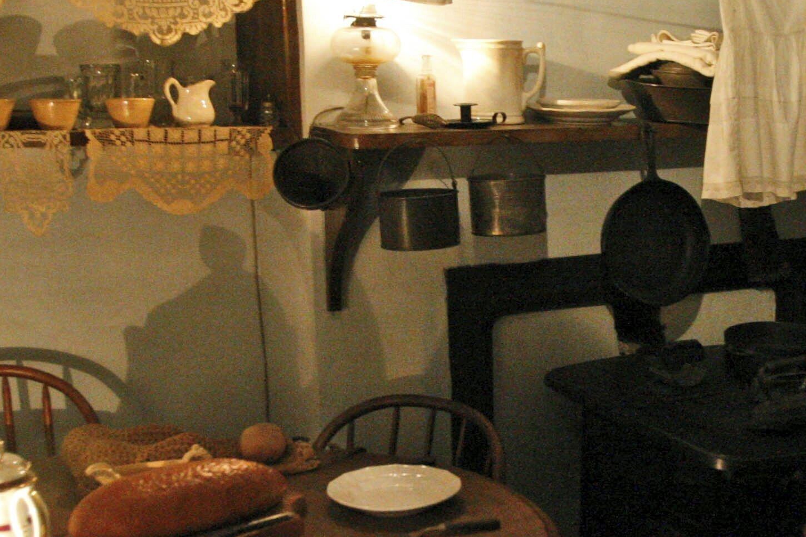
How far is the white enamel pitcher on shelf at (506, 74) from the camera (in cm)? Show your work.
Endpoints: (462, 79), (545, 79)
True size: about 19.5 cm
Size in pixels = 545 - 462 = 83 px
Focal length: about 1200 px
Distance = focal length * true size / size in pixels = 1200 * 19.5 / 83 = 281.9 cm
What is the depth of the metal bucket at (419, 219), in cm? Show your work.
Endpoints: (377, 219), (459, 219)
True size: about 18.3 cm
Size in pixels = 459 - 377 = 82 px
Distance = focal length * true size / size in pixels = 1200 * 18.3 / 82 = 267.8 cm
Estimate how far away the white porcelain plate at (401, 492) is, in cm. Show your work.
Endpoints: (326, 491), (461, 486)
True size: about 25.5 cm
Size in pixels = sqrt((461 - 326)^2 + (491 - 486)^2) = 135 px
Distance = focal length * true size / size in pixels = 1200 * 25.5 / 135 = 226.7 cm
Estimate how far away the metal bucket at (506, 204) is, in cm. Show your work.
Endpoints: (469, 204), (546, 205)
True size: about 17.9 cm
Size in pixels = sqrt((546 - 469)^2 + (205 - 204)^2) = 77 px
Distance = focal length * true size / size in pixels = 1200 * 17.9 / 77 = 279.0 cm
